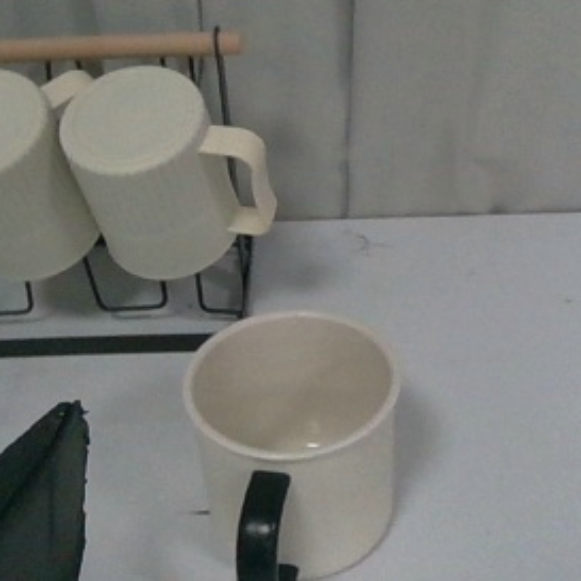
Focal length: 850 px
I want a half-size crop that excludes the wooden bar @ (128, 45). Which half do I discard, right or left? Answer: left
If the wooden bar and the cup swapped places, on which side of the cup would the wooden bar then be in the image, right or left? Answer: right
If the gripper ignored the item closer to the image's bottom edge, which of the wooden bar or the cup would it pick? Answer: the wooden bar
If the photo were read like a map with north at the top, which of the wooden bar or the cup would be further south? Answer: the cup
